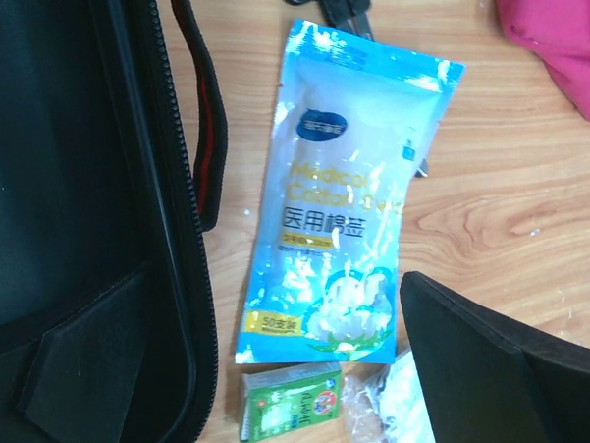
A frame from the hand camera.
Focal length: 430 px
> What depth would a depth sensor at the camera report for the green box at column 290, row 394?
8.9 inches.
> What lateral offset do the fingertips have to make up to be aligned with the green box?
0.3 inches right.
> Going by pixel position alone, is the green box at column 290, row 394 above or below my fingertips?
Below.
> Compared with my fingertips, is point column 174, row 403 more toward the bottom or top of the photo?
Bottom.
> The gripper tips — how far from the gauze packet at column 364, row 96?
4.3 inches.
